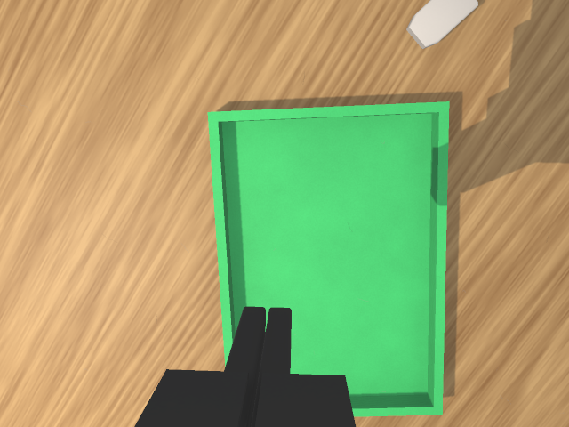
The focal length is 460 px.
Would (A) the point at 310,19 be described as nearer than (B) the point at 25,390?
Yes

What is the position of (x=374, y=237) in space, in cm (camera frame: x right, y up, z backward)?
(4.9, -1.3, -24.8)

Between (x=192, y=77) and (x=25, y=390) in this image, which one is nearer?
(x=192, y=77)

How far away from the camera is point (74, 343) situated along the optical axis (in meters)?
0.27

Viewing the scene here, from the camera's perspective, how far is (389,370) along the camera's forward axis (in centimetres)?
26.1

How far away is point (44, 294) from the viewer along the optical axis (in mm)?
261

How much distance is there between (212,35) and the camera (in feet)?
0.77

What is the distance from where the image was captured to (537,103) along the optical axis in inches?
9.31

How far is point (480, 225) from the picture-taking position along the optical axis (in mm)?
248

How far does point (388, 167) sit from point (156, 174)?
4.90 inches

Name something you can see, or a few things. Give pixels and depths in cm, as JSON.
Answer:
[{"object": "tray", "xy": [340, 241], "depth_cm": 24.9}, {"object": "plug", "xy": [438, 20], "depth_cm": 22.3}]

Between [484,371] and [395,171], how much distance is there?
0.13m

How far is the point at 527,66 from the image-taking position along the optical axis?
0.766 ft

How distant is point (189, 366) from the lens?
267 mm

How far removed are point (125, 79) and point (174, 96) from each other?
0.03m

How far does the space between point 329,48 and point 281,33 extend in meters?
0.03

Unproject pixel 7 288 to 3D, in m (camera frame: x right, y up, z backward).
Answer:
(-0.158, -0.043, -0.261)
